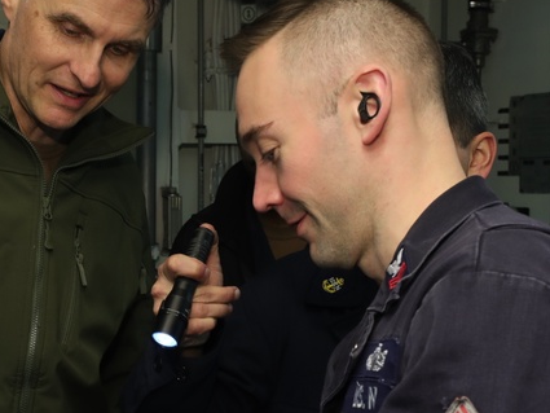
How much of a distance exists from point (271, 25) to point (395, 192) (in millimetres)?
356

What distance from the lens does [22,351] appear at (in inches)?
80.0

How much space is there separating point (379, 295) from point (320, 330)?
1171 mm

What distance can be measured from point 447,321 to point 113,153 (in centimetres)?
132

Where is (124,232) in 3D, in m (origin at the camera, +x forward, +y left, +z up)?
(2.32, 0.34, -0.06)

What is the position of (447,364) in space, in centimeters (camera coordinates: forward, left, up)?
(100, -16, -15)

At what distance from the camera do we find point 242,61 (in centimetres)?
160

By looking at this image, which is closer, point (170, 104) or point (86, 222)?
point (86, 222)

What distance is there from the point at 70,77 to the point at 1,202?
0.95 ft

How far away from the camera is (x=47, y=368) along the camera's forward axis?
2051 mm

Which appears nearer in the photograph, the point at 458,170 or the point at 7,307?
the point at 458,170

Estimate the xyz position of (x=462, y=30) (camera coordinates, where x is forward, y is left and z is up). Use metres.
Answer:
(4.80, -0.83, 0.78)

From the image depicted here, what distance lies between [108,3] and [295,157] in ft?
2.63

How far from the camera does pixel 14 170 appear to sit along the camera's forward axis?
2.10m

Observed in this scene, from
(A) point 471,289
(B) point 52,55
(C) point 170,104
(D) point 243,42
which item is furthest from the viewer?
(C) point 170,104

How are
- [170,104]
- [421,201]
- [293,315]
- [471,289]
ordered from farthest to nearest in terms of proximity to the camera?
[170,104] > [293,315] > [421,201] > [471,289]

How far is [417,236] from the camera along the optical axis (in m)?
1.26

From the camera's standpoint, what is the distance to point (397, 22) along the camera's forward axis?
149 centimetres

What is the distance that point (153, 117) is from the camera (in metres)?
4.21

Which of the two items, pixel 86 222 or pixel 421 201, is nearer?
pixel 421 201

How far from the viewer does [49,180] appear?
2.15 metres

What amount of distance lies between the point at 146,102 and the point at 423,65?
2834 millimetres

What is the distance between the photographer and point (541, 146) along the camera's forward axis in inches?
175
